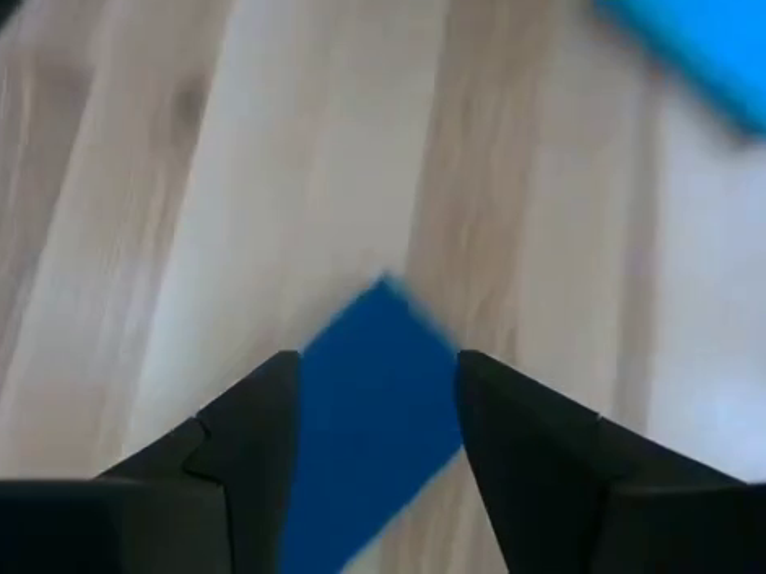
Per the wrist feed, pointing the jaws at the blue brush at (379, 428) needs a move down.
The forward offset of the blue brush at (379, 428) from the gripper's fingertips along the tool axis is 6.3 centimeters.
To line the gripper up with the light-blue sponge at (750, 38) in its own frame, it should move 16.9 centimeters to the right and 7.9 centimeters up.
